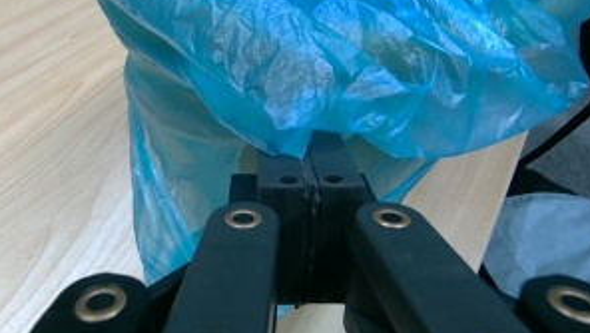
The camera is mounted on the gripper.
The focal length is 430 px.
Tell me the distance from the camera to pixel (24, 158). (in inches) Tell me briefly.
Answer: Depth: 12.4 inches.
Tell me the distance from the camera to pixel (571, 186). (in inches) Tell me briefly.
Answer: Depth: 48.6 inches.
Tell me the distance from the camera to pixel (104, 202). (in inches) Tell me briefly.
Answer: Depth: 11.8 inches.
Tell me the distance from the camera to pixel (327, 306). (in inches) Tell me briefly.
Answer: Depth: 10.9 inches.
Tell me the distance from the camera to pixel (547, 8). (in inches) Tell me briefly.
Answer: Depth: 5.5 inches.
